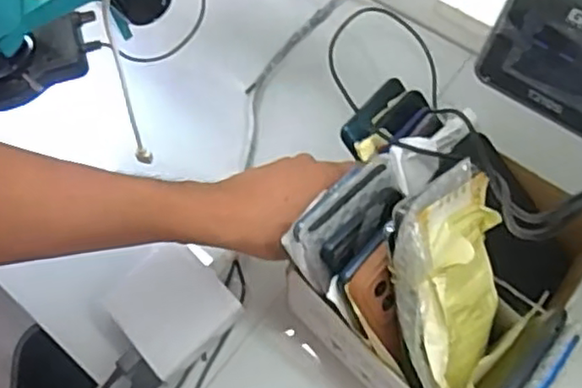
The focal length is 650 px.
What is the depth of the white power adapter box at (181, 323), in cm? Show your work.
Endpoints: (129, 347), (214, 269)
Physical size: about 9.8 cm
Size in pixels = sqrt((214 - 129)^2 + (347 - 269)^2) = 115 px
Depth = focal length * physical size / size in pixels = 650 * 9.8 / 115 = 55.4 cm
